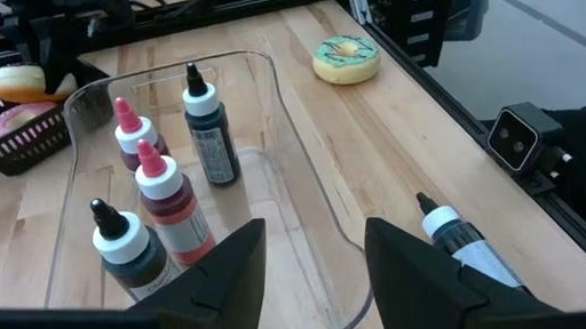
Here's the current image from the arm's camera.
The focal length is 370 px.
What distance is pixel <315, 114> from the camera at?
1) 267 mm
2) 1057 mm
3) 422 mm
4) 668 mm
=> 3
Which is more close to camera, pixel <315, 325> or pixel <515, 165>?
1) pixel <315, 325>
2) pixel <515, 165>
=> 1
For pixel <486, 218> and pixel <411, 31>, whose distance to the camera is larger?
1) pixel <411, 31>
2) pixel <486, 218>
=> 1
